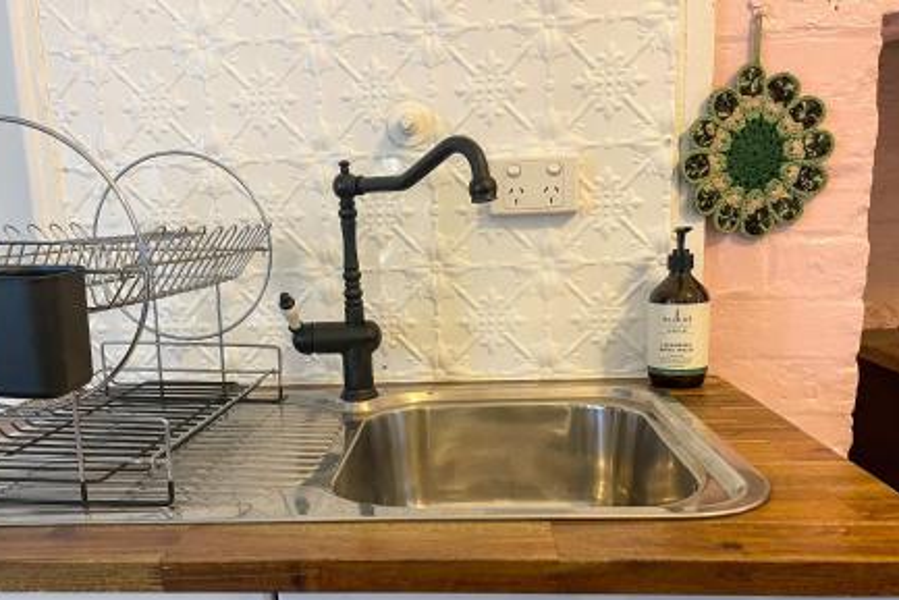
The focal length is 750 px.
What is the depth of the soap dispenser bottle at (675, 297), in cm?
107.2
